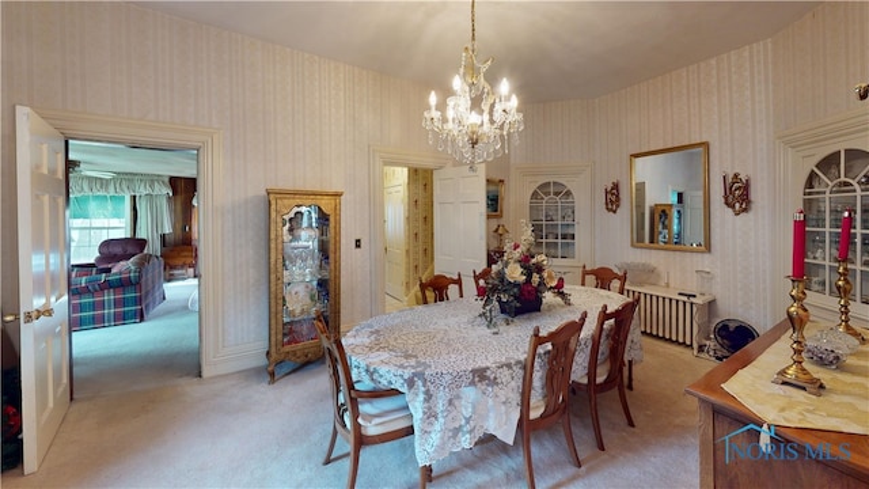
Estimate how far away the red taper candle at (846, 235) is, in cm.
129.7
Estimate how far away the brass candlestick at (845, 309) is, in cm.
150.6
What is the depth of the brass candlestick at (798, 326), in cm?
115.0
